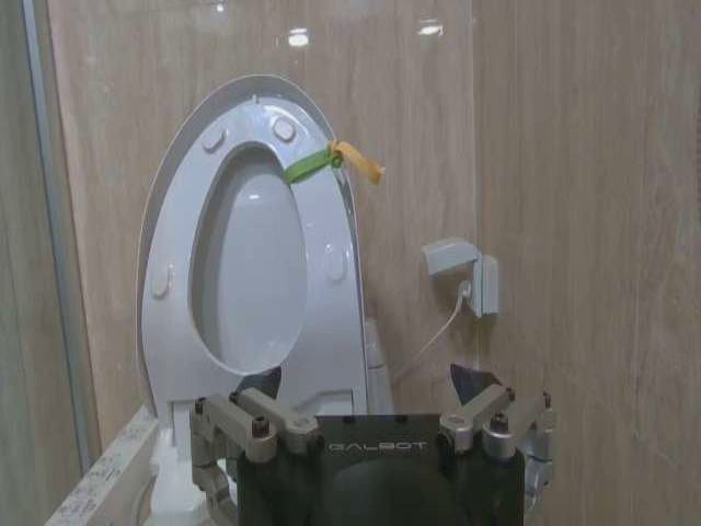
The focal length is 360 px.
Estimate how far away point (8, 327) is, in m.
0.817
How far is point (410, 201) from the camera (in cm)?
90.5
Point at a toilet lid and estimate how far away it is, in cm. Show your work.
Location: (249, 276)
Edge pixels: (139, 252), (355, 240)
Size in pixels = √((355 - 139)² + (252 - 240)²) = 216 px
Physical size ≈ 36.8 cm
Depth = focal length · physical size / size in pixels = 360 · 36.8 / 216 = 61.3 cm
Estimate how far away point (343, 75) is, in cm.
88.7
